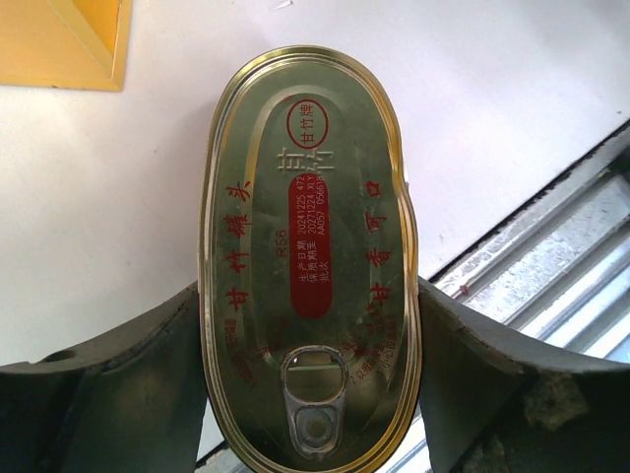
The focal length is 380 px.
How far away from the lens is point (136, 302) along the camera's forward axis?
0.635 ft

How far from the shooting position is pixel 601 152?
228 millimetres

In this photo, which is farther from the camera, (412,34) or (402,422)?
(412,34)

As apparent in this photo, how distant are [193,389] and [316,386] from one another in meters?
0.04

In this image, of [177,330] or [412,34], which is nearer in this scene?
[177,330]

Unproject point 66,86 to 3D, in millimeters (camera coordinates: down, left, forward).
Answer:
(-79, 132, 199)

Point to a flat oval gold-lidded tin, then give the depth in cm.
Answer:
(307, 285), 12.5 cm

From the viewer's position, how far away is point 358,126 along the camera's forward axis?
5.40 inches

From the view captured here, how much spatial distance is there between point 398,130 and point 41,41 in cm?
15.8

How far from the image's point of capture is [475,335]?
8.6cm

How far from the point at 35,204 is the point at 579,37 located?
1.089 ft

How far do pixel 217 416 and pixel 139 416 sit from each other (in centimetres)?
3.8

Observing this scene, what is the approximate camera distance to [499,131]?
22.5cm

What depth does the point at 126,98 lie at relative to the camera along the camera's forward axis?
8.22 inches

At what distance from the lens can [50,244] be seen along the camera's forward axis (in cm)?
19.4

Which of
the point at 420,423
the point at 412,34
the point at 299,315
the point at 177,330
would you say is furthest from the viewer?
the point at 412,34

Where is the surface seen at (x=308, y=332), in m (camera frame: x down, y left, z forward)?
(0.030, 0.003, 0.122)

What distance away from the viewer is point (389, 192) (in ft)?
0.43
